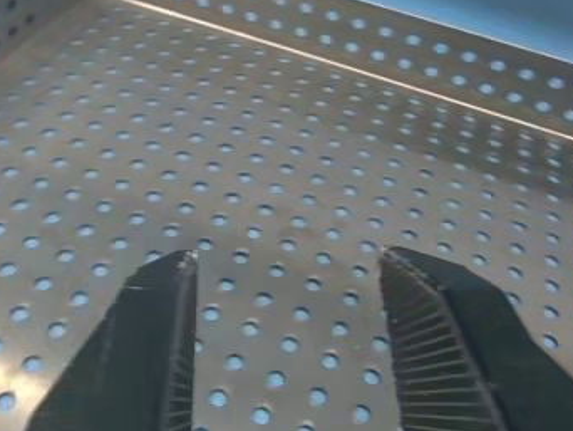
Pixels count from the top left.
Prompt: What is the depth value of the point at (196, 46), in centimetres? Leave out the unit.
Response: 40.5

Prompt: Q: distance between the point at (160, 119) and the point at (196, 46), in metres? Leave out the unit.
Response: 0.081

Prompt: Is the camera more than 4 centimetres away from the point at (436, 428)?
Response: Yes.

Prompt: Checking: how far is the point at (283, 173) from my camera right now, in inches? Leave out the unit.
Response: 13.1

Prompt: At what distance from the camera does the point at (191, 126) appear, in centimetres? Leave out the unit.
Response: 34.7

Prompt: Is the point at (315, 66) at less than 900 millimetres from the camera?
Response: Yes.

